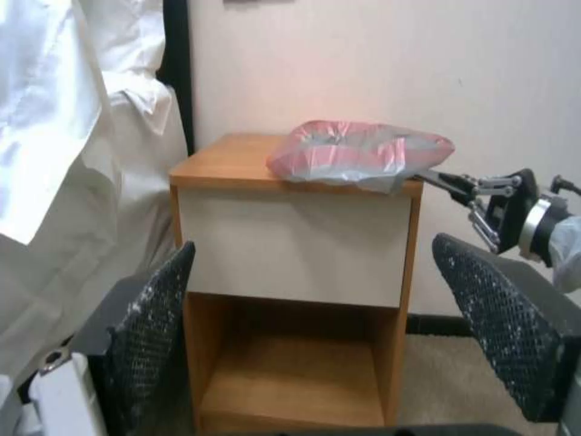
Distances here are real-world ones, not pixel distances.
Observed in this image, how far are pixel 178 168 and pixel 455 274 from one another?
1.576 ft

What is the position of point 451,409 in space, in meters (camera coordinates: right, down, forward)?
(0.389, 0.338, 0.710)

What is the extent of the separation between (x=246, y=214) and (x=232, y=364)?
352mm

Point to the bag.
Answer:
[357, 151]

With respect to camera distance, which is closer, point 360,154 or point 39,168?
point 39,168

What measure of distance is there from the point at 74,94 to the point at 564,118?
957mm

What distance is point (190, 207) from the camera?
19.53 inches

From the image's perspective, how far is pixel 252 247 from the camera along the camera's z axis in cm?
50.3

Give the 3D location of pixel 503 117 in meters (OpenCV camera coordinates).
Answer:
(0.520, -0.193, 0.715)

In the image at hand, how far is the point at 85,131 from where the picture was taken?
0.23m

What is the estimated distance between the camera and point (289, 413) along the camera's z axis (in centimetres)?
61.4

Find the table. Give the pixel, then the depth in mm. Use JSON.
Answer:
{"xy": [230, 157], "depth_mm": 572}

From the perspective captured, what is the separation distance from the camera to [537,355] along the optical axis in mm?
76

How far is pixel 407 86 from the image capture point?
716 mm

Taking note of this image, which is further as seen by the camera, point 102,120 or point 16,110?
point 102,120

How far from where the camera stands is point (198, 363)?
0.62 meters

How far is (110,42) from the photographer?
0.57m

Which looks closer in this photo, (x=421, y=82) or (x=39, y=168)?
(x=39, y=168)

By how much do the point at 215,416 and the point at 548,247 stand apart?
2.006 feet
